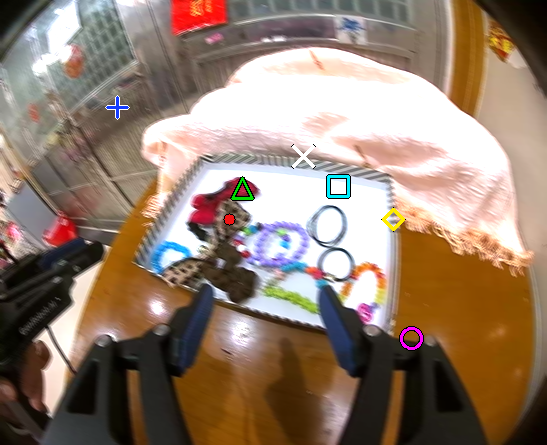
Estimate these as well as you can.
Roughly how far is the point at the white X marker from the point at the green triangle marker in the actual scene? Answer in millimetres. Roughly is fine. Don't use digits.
one hundred six millimetres
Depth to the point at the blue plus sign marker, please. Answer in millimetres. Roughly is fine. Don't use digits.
five hundred eighty-five millimetres
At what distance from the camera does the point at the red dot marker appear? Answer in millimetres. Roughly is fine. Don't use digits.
two hundred sixty-three millimetres
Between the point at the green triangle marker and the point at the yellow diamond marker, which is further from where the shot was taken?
the point at the green triangle marker
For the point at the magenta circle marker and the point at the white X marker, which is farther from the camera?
the point at the white X marker
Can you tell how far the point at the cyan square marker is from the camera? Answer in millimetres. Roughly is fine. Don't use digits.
three hundred six millimetres
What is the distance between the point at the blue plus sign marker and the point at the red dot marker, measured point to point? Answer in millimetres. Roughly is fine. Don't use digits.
eight hundred nineteen millimetres
